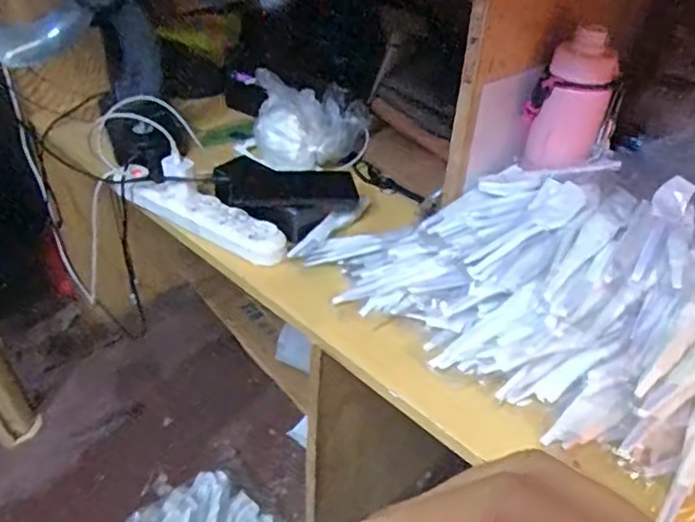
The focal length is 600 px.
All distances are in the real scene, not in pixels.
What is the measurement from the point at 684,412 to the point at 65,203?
104.6 cm

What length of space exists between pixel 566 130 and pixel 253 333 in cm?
76.0

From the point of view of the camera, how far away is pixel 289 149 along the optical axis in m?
0.853

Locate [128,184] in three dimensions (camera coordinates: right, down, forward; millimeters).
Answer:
(-293, -102, 805)

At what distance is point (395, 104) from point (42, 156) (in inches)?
23.69

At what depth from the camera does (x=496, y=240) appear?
0.634 m

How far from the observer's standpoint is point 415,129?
976mm

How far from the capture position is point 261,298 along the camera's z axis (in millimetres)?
667

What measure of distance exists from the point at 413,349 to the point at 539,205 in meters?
0.212

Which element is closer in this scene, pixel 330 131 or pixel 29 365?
pixel 330 131

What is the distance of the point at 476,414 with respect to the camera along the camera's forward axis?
1.884 ft

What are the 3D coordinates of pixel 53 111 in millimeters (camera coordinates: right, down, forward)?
(-474, -241, 973)

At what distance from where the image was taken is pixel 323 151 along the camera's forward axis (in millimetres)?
867

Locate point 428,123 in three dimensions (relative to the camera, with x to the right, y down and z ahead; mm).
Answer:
(131, -223, 982)

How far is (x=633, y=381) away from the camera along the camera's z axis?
529 millimetres

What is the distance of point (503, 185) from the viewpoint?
702 millimetres

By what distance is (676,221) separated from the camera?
0.628 metres

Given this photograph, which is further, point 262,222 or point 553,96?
point 262,222

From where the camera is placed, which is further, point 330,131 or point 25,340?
point 25,340

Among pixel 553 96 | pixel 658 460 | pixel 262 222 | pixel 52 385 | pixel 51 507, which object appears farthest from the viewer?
pixel 52 385

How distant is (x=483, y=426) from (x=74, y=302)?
3.823ft

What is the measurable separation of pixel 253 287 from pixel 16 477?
29.68 inches

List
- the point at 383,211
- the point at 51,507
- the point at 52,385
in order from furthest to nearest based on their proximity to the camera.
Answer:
the point at 52,385 → the point at 51,507 → the point at 383,211
